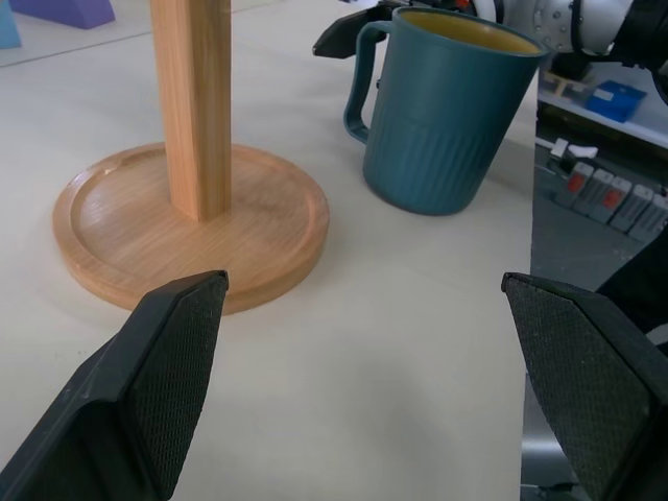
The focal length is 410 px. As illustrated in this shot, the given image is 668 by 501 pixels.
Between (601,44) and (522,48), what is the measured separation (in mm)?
131

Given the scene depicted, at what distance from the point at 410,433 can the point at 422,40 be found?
17.3 cm

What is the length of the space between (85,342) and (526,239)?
0.238 m

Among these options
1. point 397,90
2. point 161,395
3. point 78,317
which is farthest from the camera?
point 397,90

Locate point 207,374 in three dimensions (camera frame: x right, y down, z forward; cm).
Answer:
(-2.7, 2.6, 8.8)

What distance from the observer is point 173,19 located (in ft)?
0.458

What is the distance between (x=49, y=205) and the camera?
207mm

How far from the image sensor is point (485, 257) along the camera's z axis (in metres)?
0.232

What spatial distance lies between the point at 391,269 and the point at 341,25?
0.195 metres

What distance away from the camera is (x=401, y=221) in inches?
9.59

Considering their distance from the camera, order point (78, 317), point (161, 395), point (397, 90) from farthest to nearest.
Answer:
point (397, 90) > point (78, 317) > point (161, 395)

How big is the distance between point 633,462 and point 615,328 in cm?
2.1

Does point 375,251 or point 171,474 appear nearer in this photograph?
point 171,474

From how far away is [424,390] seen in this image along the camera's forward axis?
0.159 metres

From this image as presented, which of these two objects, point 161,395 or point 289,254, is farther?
point 289,254

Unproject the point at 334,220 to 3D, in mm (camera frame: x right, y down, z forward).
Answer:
(0, -18, 234)

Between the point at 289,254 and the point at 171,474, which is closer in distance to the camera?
the point at 171,474

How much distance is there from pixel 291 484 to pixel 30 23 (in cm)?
45.9

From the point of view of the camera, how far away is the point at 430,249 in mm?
229

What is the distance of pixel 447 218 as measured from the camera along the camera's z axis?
0.254 metres

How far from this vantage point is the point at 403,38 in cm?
20.2

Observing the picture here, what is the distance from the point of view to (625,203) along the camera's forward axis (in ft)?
4.871

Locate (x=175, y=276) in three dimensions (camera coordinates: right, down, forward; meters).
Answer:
(-0.066, 0.010, 0.171)
